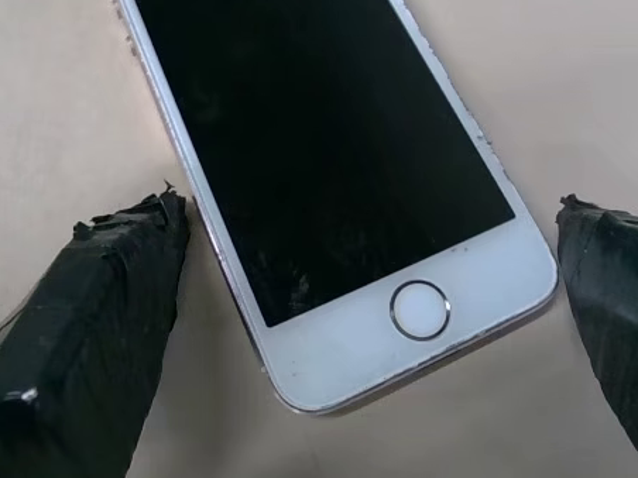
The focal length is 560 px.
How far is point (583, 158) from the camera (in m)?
0.11
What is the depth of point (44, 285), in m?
0.07
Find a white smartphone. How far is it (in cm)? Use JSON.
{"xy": [380, 244], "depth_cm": 9.9}
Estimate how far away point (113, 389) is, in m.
0.07
